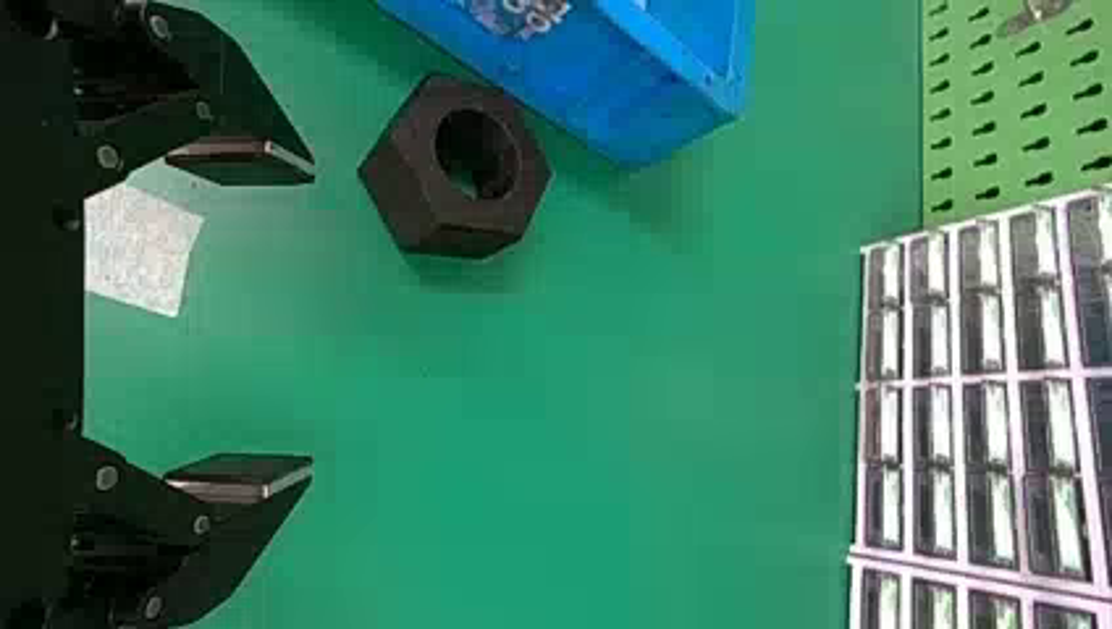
Going by the photo, to move the blue bin seen at (628,69) to where the nut is, would you go right or left?
=> Left.
In the image, should the blue bin seen at (628,69) move up or down to reach the nut?
=> Down.
Is the width of the nut shorter than 3.7 cm? (Y/N)
=> N.
